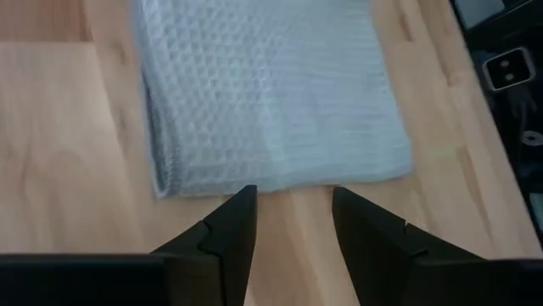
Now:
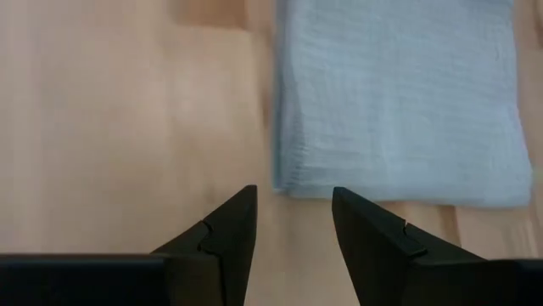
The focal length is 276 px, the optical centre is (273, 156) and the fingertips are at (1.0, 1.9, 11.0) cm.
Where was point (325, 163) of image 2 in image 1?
[210, 162]
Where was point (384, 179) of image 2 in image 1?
[270, 171]
